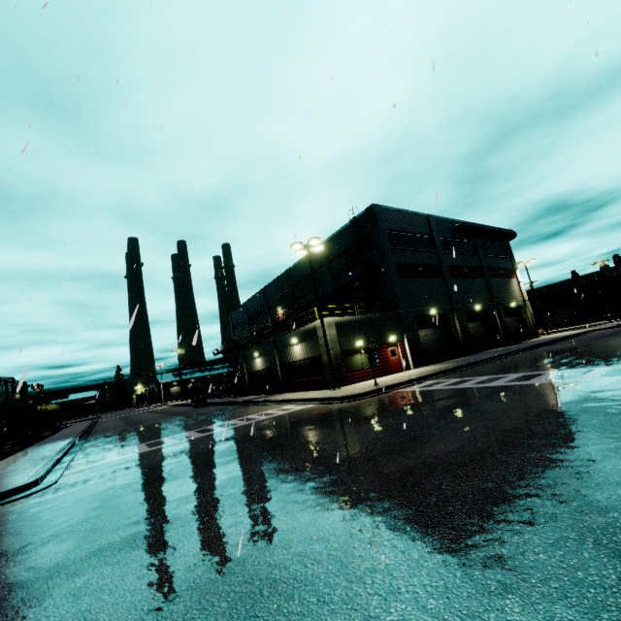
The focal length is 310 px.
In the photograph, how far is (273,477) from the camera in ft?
19.6

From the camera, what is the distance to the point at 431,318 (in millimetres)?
29188

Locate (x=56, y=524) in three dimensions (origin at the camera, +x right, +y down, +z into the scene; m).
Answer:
(-4.66, 3.93, 5.70)

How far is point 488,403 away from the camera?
29.0 ft

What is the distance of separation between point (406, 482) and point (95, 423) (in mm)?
51170

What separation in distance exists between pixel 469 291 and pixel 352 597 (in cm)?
3524

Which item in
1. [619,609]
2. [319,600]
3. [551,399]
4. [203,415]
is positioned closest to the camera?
[619,609]

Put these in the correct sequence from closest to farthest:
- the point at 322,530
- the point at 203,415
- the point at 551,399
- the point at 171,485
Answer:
the point at 322,530
the point at 171,485
the point at 551,399
the point at 203,415

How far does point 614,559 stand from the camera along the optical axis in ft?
8.02

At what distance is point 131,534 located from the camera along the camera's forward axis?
15.3 ft

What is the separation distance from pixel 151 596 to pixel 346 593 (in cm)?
200

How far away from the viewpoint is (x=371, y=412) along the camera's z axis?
35.7 feet

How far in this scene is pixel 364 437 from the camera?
304 inches

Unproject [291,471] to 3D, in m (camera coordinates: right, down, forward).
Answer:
(-0.38, 3.19, 6.17)

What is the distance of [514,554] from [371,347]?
14233 mm

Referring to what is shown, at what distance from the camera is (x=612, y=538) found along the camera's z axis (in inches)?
105

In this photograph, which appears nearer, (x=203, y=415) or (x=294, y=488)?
(x=294, y=488)

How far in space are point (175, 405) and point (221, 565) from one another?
183 ft

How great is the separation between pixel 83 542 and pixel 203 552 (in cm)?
239

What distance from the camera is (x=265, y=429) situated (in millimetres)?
11695

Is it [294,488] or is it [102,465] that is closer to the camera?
[294,488]

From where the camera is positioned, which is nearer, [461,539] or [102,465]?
[461,539]

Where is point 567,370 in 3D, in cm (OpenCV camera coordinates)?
(985, 229, 1192)
